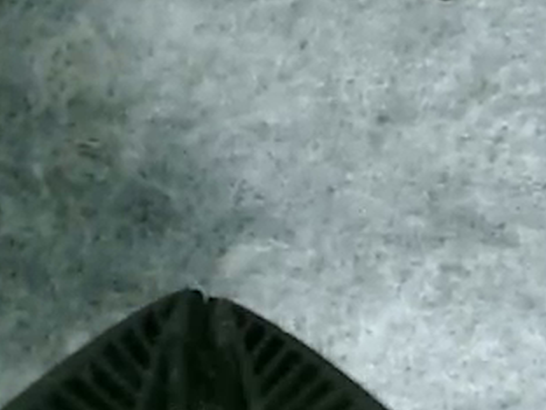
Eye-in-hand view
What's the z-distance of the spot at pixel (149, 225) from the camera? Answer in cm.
16 centimetres.
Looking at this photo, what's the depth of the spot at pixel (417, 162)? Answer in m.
0.16 metres.
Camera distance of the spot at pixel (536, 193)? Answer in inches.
6 inches.
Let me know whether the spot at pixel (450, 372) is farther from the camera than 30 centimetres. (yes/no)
No.
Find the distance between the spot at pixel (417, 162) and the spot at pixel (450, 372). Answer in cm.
4 centimetres.
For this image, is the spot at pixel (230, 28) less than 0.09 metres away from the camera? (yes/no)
No.
